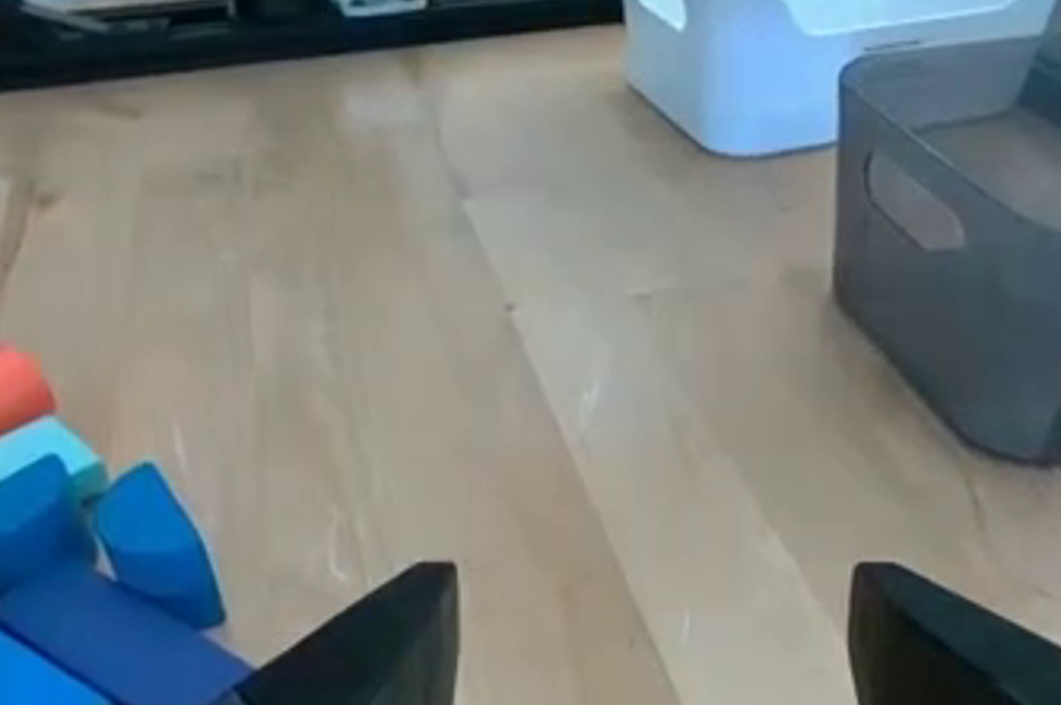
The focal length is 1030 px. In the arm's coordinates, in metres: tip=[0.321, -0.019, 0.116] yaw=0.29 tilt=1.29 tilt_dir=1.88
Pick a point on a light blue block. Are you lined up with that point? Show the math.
Light blue block: at (46, 436)
Where the gripper would land, going straight down: below the image
Offset right in the image ≈ -0.169 m
Offset up in the image ≈ 0.166 m
Image right, in the arm's axes = (cos(yaw), sin(yaw)) = (cos(0.29), sin(0.29)) = (0.958, 0.286)
Image up, in the arm's axes = (-sin(yaw), cos(yaw)) = (-0.286, 0.958)
Move = offset right × image right + offset up × image up = -0.169 × (0.958, 0.286) + 0.166 × (-0.286, 0.958) = (-0.209, 0.111) m
Goal = tip + move = (0.321, -0.019) + (-0.209, 0.111) = (0.112, 0.092) m
Length of the move = √((-0.209)² + 0.111²) = 0.237 m
Lined up (within 0.02 m)? 0.237 ≥ 0.02, so no
